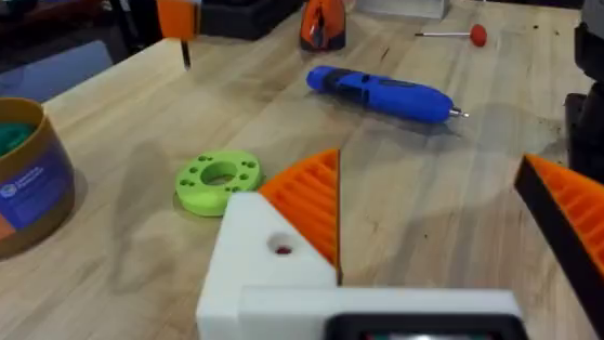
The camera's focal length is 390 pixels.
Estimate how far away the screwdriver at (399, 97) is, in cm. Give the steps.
Physical size ~ 22.2 cm
Edge pixels: (308, 77), (467, 113)
Size in the image = sqrt((467 - 308)**2 + (113 - 77)**2) = 163 px
Depth = focal length * physical size / size in the image = 390 * 22.2 / 163 = 53.1 cm
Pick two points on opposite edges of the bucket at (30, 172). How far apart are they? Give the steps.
Physical size ~ 13.8 cm
Edge pixels: (31, 101), (31, 245)
Size in the image = 245 - 101 = 144 px
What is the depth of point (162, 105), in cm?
55.9
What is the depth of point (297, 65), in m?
0.646
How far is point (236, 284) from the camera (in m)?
0.118
